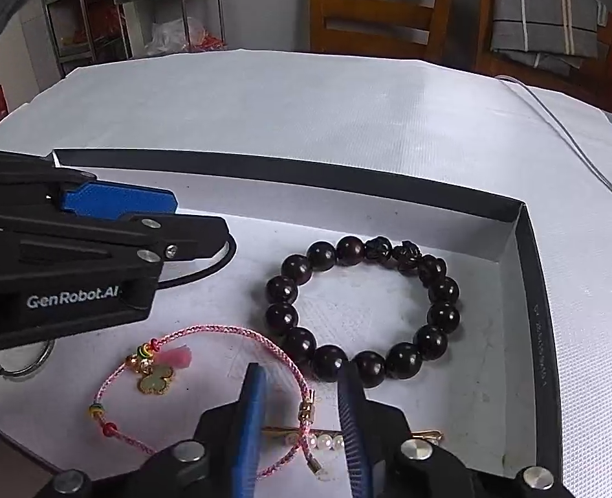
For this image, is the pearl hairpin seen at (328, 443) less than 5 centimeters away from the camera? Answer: nope
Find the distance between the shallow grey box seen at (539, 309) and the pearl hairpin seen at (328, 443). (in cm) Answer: Straight line: 9.6 centimeters.
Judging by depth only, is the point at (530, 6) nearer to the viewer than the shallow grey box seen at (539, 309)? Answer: nope
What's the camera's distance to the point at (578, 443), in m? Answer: 0.126 meters, roughly.
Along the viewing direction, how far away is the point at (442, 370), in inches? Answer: About 6.1 inches from the camera.
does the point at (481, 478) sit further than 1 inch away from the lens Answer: yep
